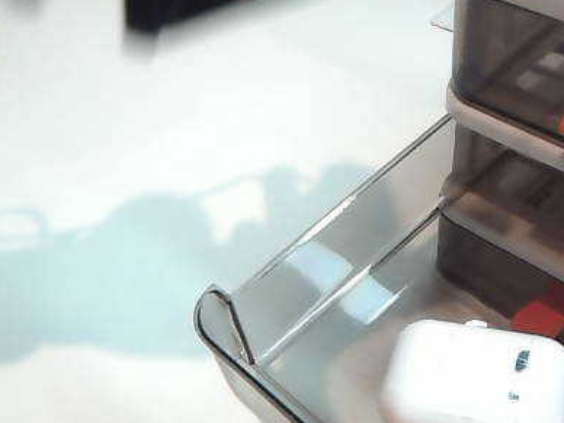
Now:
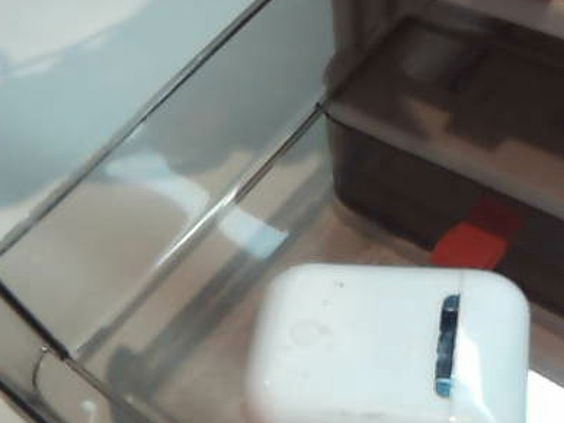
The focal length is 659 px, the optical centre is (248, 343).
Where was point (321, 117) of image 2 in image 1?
[439, 217]
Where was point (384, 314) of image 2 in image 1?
[479, 357]
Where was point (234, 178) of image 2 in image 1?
[371, 256]
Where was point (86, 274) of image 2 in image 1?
[278, 310]
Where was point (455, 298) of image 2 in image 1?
[526, 353]
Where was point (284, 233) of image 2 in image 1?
[396, 295]
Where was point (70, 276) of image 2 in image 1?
[269, 311]
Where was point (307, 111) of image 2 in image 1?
[429, 212]
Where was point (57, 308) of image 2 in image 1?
[257, 330]
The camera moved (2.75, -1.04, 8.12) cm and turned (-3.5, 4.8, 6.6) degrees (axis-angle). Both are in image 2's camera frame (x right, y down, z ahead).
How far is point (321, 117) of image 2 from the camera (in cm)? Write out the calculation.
Match in image 1: (439, 217)
Lens distortion: small
Without the rotation = (439, 217) rotated by (3.5, -4.8, -6.6) degrees = (365, 160)
Disparity in x = 365 - 321 = 44 px
Pixels from centre = 365 - 248 = 117 px
Depth = (focal length × move right - pixels from centre × move ahead) / disparity = (659 × 2.75 - 117 × 8.12) / 44 = (1812.25 - 950.04) / 44 = 862.21 / 44 = 19.6 cm
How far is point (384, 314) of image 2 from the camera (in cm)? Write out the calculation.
Match in image 1: (479, 357)
Lens distortion: small
Without the rotation = (479, 357) rotated by (3.5, -4.8, -6.6) degrees = (417, 294)
Disparity in x = 417 - 384 = 33 px
Pixels from centre = 417 - 248 = 169 px
Depth = (focal length × move right - pixels from centre × move ahead) / disparity = (659 × 2.75 - 169 × 8.12) / 33 = (1812.25 - 1372.28) / 33 = 439.97 / 33 = 13.3 cm
